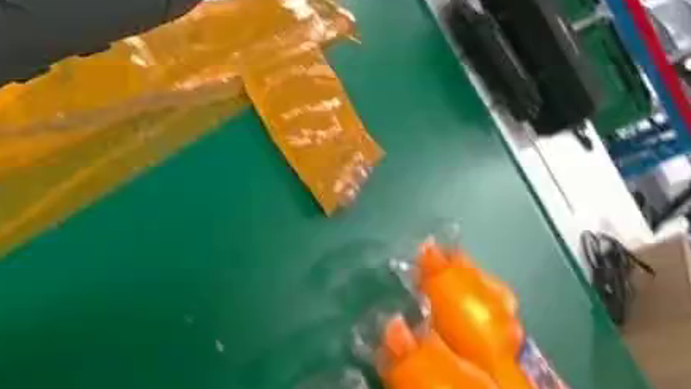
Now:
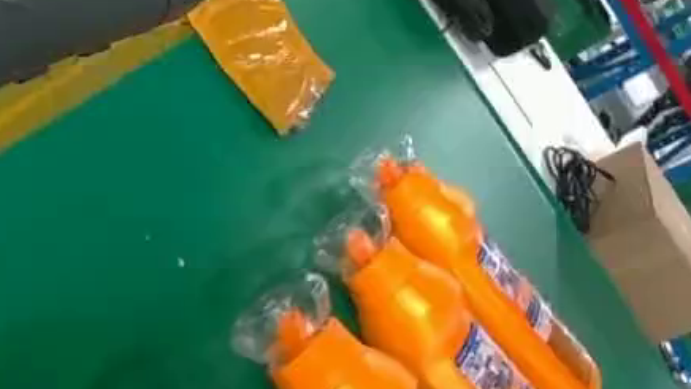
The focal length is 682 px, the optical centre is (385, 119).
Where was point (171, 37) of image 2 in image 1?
[229, 109]
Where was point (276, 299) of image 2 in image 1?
out of view
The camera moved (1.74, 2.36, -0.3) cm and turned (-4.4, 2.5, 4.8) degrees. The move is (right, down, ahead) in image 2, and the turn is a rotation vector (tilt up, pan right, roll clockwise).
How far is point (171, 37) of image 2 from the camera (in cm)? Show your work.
In image 1: (229, 109)
Lens distortion: small
Without the rotation = (229, 109) rotated by (4.4, -2.5, -4.8) degrees = (194, 71)
Shift in y = 71 - 37 = 34 px
Pixels from centre = 71 - 119 = -48 px
Depth = (focal length * move down - pixels from centre * move ahead) / shift = (682 * 2.36 - (-48) * (-0.3)) / 34 = (1609.52 - 14.4) / 34 = 1595.12 / 34 = 46.9 cm
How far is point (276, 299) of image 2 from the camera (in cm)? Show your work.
In image 1: out of view, so can't triangulate
Estimated depth: about 38.1 cm
